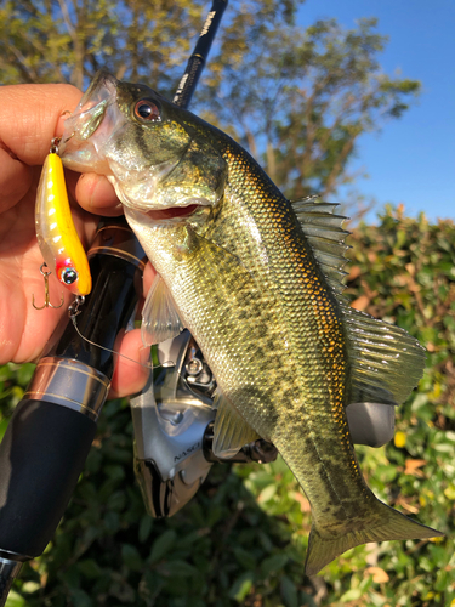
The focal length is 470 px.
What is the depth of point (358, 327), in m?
0.185
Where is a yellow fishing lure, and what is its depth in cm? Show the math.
Pixel: (60, 230)
Opposite edges: (47, 155), (74, 294)
Apparent span = sqrt((74 - 47)^2 + (294 - 155)^2) = 142 px
Physical span: about 4.8 cm
Distance = focal length * physical span / apparent span = 470 * 4.8 / 142 = 15.9 cm
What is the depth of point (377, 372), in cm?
18.5
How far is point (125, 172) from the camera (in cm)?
16.9
